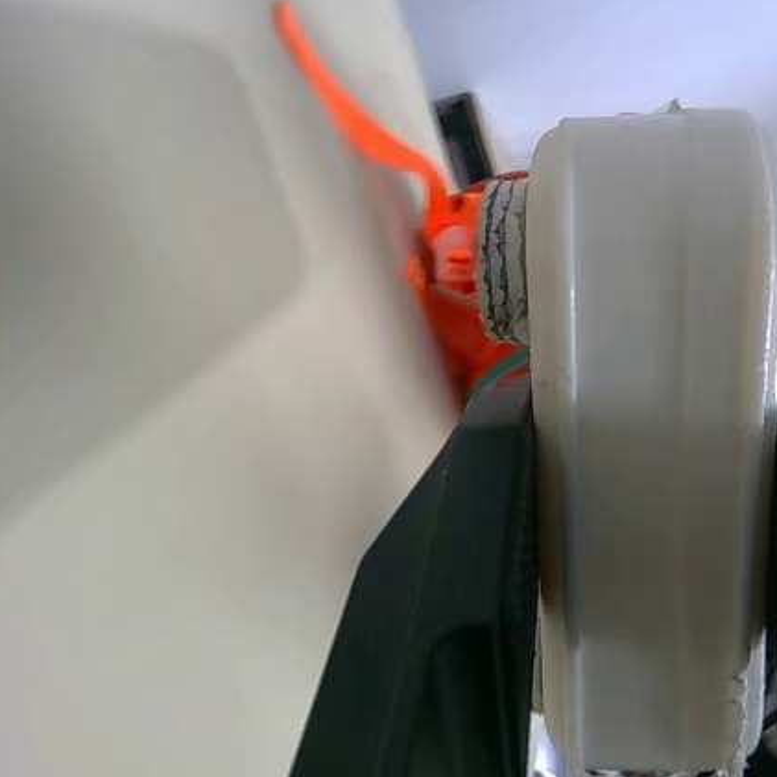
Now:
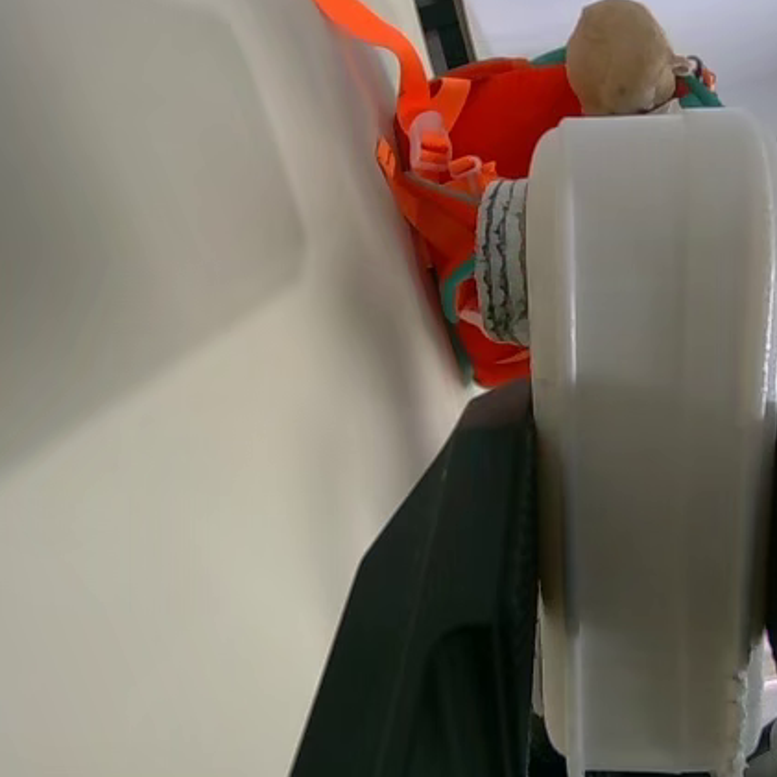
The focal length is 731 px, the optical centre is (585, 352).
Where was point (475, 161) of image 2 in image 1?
hidden
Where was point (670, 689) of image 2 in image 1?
moved
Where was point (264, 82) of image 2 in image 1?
[301, 220]
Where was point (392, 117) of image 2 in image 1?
[416, 231]
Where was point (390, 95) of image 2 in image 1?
[414, 210]
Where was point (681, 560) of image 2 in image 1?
moved
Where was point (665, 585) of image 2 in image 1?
moved
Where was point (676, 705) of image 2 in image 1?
moved
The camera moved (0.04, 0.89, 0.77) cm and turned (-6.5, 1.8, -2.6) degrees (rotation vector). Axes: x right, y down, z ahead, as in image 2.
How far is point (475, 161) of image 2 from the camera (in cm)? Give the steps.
In image 1: hidden, so can't triangulate
Depth ≈ 36.4 cm
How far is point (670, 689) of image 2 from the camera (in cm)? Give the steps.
In image 1: it moved, so can't triangulate
Depth ≈ 8.2 cm
